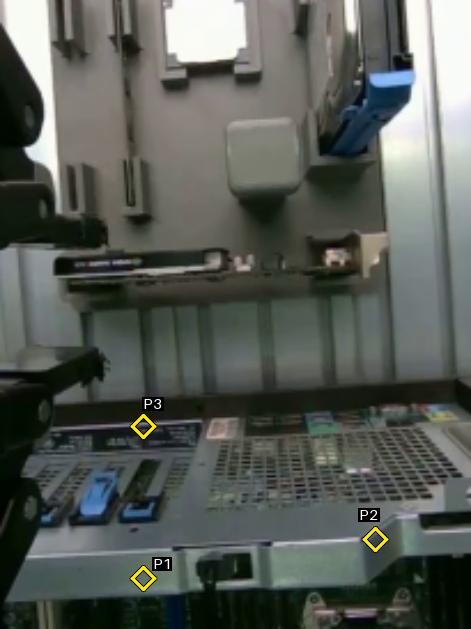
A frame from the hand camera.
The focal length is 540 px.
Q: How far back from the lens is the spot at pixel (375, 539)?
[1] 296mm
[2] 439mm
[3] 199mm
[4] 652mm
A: [3]
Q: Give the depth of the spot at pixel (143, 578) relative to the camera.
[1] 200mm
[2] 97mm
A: [1]
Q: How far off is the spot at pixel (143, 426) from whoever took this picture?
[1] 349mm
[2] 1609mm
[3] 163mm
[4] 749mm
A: [1]
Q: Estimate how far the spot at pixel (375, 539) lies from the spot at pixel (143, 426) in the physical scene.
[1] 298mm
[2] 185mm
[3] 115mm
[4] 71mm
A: [2]
